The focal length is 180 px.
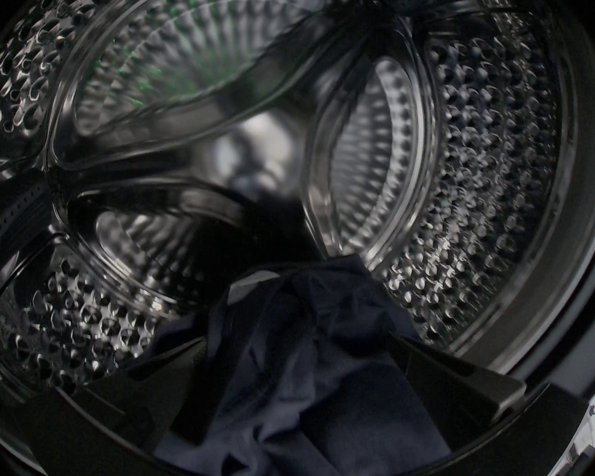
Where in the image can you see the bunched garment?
(312,397)

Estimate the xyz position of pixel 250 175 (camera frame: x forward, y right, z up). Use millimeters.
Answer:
(155, -43, 57)

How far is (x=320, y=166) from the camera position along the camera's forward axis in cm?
16.7

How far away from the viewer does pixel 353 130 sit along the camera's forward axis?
0.550 feet

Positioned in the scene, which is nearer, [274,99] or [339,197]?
[274,99]

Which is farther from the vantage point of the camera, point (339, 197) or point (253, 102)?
point (339, 197)

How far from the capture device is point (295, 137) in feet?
0.481

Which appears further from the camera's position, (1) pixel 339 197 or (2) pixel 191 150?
(1) pixel 339 197

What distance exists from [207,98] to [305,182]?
0.113 m

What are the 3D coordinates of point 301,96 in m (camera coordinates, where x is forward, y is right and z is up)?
(0.129, 0.003, 0.120)

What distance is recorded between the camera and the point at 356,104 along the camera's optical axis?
0.495 ft

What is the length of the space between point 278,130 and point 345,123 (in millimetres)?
67

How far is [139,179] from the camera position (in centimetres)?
12.7

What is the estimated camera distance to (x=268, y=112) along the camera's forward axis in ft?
0.425

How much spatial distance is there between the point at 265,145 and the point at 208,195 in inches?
2.70

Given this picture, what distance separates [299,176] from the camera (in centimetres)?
16.6

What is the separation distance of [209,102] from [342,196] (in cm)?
15.9

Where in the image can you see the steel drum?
(485, 154)

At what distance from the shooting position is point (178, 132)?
0.118 m
